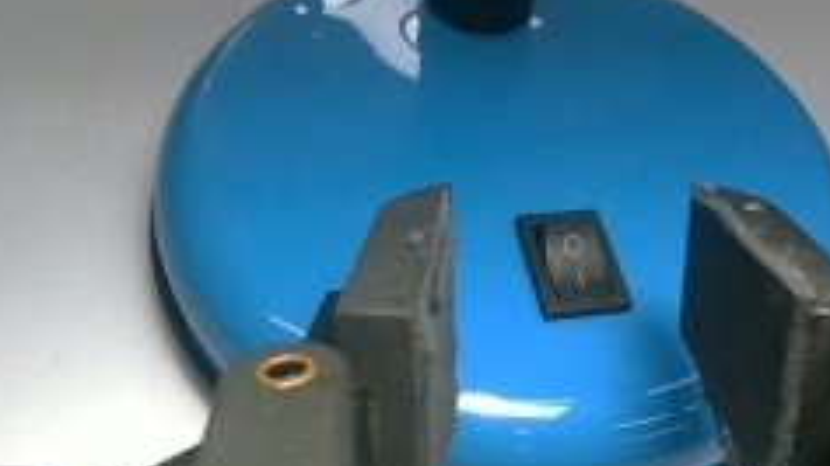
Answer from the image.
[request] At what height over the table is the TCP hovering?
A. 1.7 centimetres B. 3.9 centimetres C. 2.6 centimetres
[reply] B.
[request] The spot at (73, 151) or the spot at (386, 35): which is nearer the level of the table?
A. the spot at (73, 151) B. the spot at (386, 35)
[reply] A.
